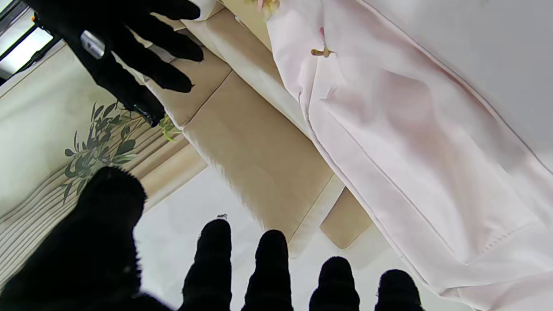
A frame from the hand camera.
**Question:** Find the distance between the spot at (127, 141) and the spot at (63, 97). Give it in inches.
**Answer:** approximately 11.5 inches

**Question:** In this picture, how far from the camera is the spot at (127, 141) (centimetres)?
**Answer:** approximately 67.4 centimetres

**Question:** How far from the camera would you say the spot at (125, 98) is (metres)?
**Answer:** approximately 0.207 metres

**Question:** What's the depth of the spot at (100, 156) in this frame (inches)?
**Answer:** approximately 26.3 inches

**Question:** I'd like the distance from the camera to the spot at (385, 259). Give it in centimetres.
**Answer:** approximately 50.5 centimetres

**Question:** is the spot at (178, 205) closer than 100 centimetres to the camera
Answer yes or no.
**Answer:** yes

